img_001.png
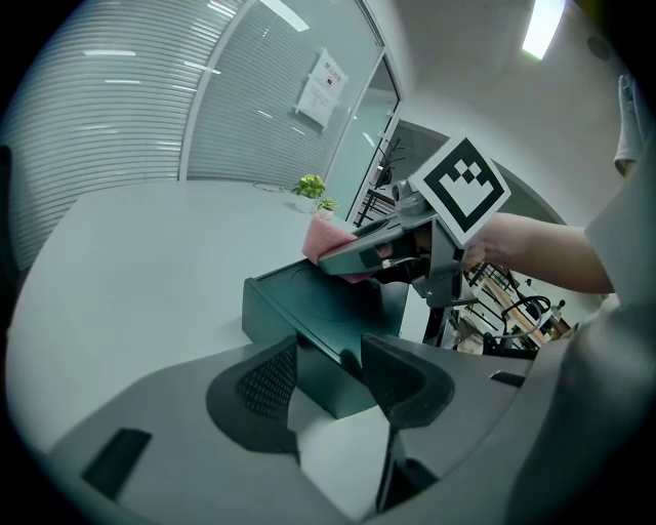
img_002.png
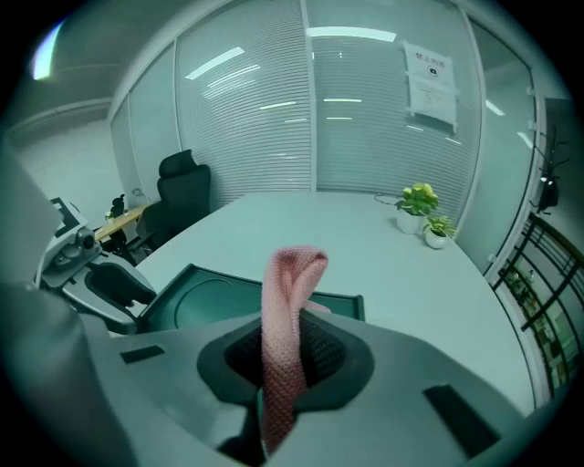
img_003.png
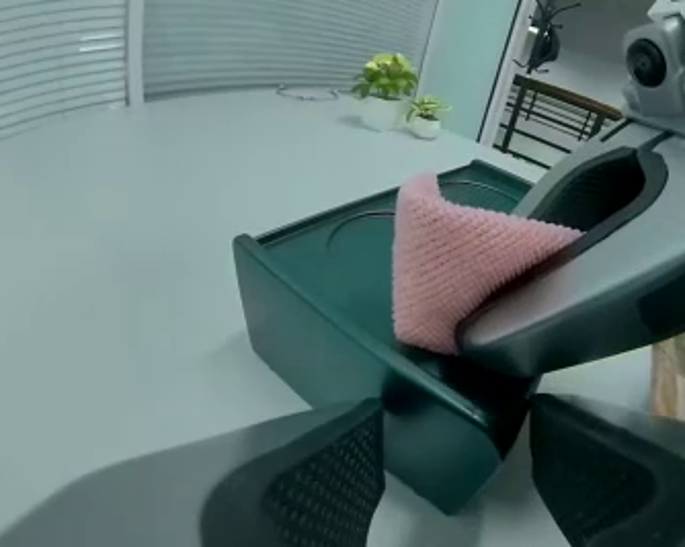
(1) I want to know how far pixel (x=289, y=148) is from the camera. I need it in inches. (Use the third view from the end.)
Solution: 32.3
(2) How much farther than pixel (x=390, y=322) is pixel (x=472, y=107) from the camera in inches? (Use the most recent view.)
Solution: 62.2
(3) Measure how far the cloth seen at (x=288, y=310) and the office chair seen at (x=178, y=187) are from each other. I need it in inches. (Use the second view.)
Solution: 47.5
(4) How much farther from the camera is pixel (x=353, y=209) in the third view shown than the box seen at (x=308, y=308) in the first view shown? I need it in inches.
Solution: 2.2
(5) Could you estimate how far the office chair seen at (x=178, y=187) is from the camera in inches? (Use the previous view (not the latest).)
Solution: 32.5
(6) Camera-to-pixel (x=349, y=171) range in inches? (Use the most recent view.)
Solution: 15.8
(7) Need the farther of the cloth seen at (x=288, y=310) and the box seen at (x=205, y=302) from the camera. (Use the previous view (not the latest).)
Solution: box
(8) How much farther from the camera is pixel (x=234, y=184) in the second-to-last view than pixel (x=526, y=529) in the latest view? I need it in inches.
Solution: 31.6
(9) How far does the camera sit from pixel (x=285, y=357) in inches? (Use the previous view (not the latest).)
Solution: 2.6
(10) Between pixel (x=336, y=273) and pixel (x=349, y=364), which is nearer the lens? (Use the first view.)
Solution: pixel (x=349, y=364)
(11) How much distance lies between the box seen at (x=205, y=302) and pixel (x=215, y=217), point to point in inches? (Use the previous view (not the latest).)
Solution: 19.5
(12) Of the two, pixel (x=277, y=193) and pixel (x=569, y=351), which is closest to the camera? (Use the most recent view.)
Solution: pixel (x=569, y=351)
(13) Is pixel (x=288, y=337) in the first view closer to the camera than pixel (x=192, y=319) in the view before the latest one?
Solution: yes
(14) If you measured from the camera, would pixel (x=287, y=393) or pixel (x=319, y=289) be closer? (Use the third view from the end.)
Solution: pixel (x=287, y=393)
